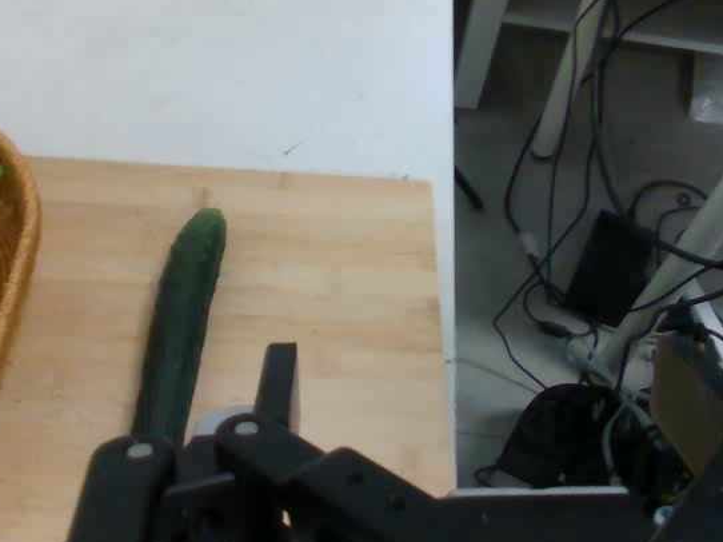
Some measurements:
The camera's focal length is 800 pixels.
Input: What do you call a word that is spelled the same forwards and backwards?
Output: It is called a palindrome.
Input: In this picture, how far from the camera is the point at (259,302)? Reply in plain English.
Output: The point at (259,302) is at a depth of 604 millimeters.
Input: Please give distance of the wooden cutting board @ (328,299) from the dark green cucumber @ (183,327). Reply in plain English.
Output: The distance from the wooden cutting board @ (328,299) to the dark green cucumber @ (183,327) is 118 millimeters.
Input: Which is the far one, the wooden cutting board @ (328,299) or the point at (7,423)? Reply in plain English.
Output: Seen from the camera, of the wooden cutting board @ (328,299) and the point at (7,423) the further one is the wooden cutting board @ (328,299).
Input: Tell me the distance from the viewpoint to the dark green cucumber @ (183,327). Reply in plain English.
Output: Relative to the camera, the dark green cucumber @ (183,327) sits at a depth of 547 millimeters.
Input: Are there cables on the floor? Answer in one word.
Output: Yes
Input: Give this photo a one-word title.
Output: Cucumber
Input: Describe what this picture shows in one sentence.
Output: A black robotic gripper hangs over a light wooden board with a long green vegetable on it, beside a woven basket and a floor with tangled black cables.
